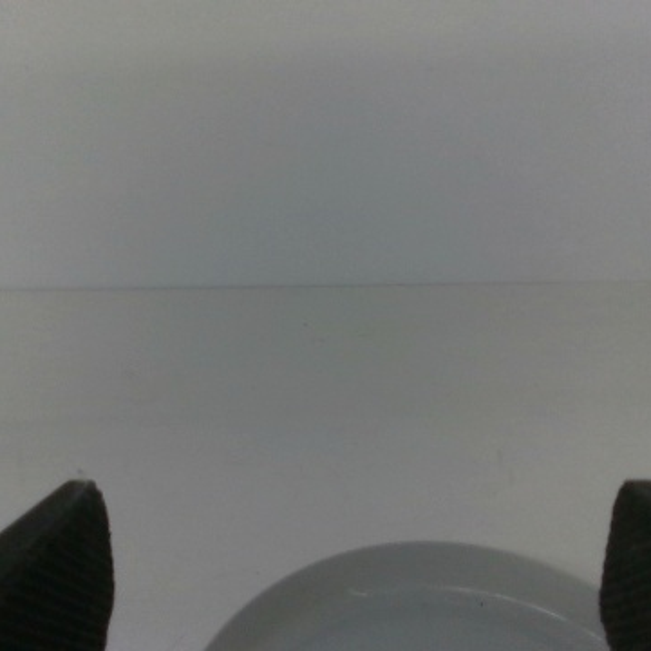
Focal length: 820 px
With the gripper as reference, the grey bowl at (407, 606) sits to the right.
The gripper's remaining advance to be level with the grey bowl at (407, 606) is 0.182 metres.
